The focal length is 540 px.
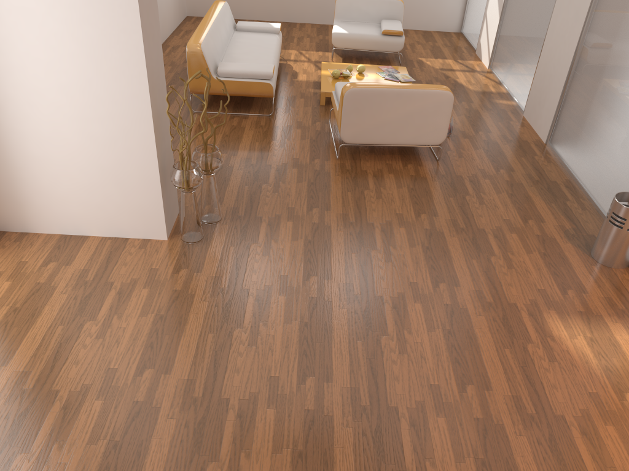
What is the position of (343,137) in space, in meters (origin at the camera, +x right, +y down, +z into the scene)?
(0.24, -0.82, 4.54)

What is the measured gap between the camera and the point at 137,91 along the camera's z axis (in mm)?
3025

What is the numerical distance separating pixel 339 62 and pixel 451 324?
4752 millimetres

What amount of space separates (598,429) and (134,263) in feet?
8.83

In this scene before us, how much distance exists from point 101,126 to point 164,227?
75 cm

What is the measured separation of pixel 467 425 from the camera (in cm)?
253

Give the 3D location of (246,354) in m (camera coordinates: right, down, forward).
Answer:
(-0.35, 0.62, 2.82)

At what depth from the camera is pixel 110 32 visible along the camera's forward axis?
2.85 metres

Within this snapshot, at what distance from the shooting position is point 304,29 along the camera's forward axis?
8.18 metres

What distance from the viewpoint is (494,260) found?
362 cm

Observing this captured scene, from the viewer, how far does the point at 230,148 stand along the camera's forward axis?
4.76 meters

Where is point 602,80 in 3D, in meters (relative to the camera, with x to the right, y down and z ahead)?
(2.26, -1.22, 4.27)

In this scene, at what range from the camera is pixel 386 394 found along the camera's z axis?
2.66 m

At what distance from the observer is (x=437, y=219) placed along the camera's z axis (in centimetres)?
399

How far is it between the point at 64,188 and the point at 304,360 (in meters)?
1.87

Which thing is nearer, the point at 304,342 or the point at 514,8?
the point at 304,342

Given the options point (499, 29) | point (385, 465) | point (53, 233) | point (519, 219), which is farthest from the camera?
point (499, 29)

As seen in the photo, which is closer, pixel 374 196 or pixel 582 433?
pixel 582 433

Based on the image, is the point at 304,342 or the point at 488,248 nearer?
the point at 304,342

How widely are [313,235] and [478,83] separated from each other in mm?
3933

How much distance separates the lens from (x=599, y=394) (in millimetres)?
2731

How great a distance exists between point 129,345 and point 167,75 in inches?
166

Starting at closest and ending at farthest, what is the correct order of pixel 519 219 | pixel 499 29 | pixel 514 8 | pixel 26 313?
pixel 26 313
pixel 519 219
pixel 514 8
pixel 499 29
